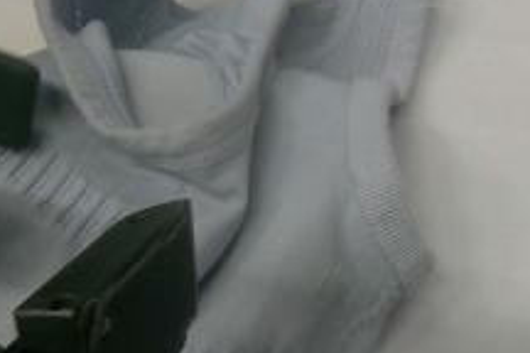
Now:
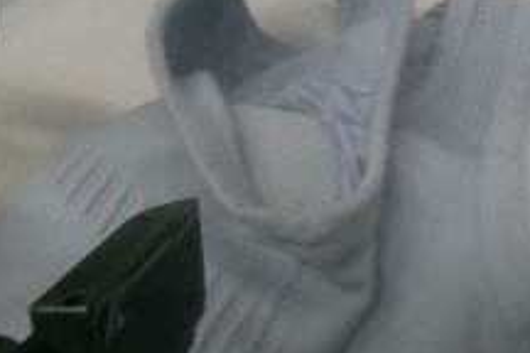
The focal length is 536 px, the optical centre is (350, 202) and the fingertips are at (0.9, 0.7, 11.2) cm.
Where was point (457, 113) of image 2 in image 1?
[355, 60]
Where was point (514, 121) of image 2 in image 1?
[406, 63]
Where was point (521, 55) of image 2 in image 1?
[412, 4]
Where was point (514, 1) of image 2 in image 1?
out of view
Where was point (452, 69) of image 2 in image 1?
[351, 22]
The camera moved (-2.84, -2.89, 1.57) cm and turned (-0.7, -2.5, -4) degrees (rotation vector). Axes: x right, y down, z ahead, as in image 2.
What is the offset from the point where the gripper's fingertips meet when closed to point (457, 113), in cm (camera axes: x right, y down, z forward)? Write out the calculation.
Same point in image 1: (355, 60)
Lens distortion: small
Corrected for the turn = (355, 60) rotated by (0.7, 2.5, 4) degrees = (389, 54)
Shift in x = 389 - 457 = -68 px
Pixels from centre = 389 - 350 = 39 px
Depth = (focal length * move right - pixels from centre * move ahead) / shift = (536 * (-2.84) - 39 * 1.57) / (-68) = (-1522.24 - 61.23) / (-68) = -1583.47 / (-68) = 23.3 cm
Right of the camera = (x - centre x) * depth / focal length = (457 - 350) * 23.3 / 536 = 4.7 cm
Down from the camera = (y - centre y) * depth / focal length = (113 - 202) * 23.3 / 536 = -3.9 cm
From the fingertips = (right, down, depth) - fingertips = (4.7, -3.9, 23.3) - (0.9, 0.7, 11.2) = (3.8, -4.6, 12.1) cm
Would the fingertips close on that exact spot? no
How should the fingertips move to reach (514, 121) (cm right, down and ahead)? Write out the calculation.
Same point in image 1: (406, 63)
Lens distortion: small
Corrected for the turn = (406, 63) rotated by (0.7, 2.5, 4) degrees = (440, 60)
Shift in x = 440 - 514 = -74 px
Pixels from centre = 440 - 350 = 90 px
Depth = (focal length * move right - pixels from centre * move ahead) / shift = (536 * (-2.84) - 90 * 1.57) / (-74) = (-1522.24 - 141.3) / (-74) = -1663.54 / (-74) = 22.5 cm
Right of the camera = (x - centre x) * depth / focal length = (514 - 350) * 22.5 / 536 = 6.9 cm
Down from the camera = (y - centre y) * depth / focal length = (121 - 202) * 22.5 / 536 = -3.4 cm
From the fingertips = (right, down, depth) - fingertips = (6.9, -3.4, 22.5) - (0.9, 0.7, 11.2) = (6.0, -4.1, 11.3) cm
Would the fingertips close on that exact spot? no
